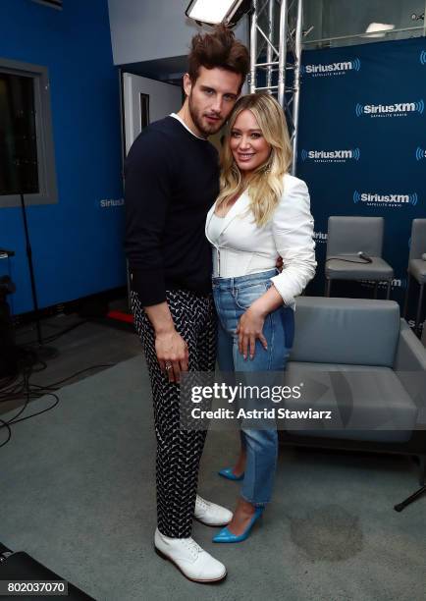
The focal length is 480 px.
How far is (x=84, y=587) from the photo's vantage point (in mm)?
1516

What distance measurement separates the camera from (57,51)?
4.18 meters

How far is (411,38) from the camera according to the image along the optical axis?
13.3ft

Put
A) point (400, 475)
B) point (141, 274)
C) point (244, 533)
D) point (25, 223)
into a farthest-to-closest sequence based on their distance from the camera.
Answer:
1. point (25, 223)
2. point (400, 475)
3. point (244, 533)
4. point (141, 274)

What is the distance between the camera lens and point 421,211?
430 cm

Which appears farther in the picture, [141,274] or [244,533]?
[244,533]

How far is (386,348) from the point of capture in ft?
7.58

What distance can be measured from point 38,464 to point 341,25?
4421 millimetres

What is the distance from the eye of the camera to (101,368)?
10.8ft

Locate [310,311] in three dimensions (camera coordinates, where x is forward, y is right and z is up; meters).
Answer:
(2.35, 0.47, -0.05)

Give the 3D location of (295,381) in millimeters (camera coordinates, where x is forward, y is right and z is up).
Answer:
(2143, 367, -358)

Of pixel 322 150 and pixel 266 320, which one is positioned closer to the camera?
pixel 266 320

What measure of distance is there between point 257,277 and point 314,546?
0.98 m

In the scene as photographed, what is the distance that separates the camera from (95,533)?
5.73ft

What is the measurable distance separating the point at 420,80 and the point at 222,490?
12.4ft

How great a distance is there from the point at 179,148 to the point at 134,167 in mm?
133

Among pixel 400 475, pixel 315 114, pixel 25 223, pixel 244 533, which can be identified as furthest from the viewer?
pixel 315 114

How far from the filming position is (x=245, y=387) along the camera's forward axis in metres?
1.51

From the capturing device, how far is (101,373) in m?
3.19

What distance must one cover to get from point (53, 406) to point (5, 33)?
2.95 m

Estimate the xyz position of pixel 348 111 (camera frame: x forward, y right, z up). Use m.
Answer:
(4.42, 1.24, 1.73)

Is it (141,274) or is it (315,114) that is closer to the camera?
(141,274)

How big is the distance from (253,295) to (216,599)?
0.93m
